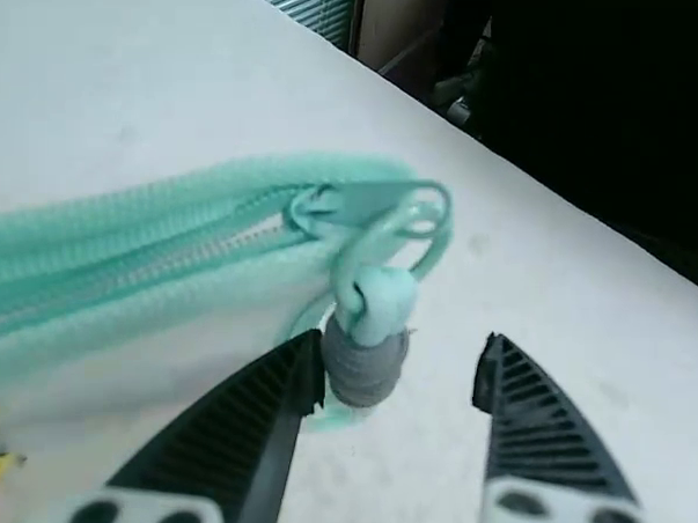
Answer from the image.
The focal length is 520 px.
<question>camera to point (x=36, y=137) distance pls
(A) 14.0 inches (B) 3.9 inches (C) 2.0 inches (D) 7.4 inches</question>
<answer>A</answer>
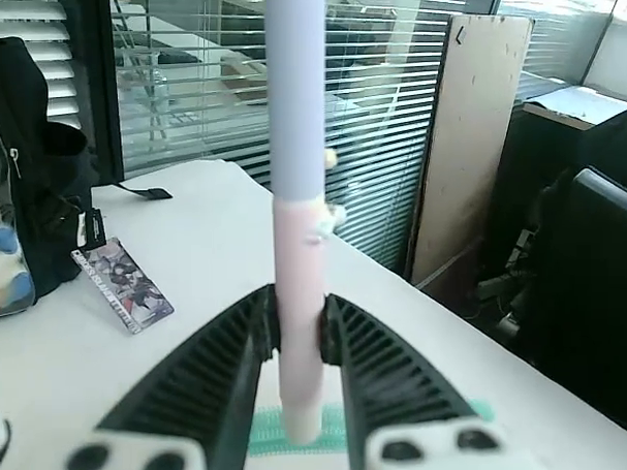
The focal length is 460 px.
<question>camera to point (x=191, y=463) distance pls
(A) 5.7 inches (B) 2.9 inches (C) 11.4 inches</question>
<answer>B</answer>
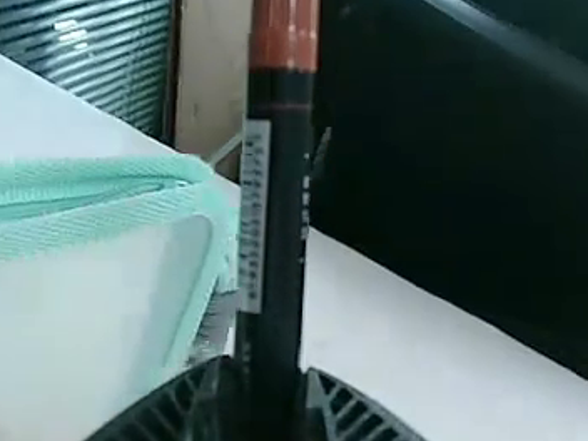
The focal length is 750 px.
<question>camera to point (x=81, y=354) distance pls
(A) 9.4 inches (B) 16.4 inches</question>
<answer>B</answer>
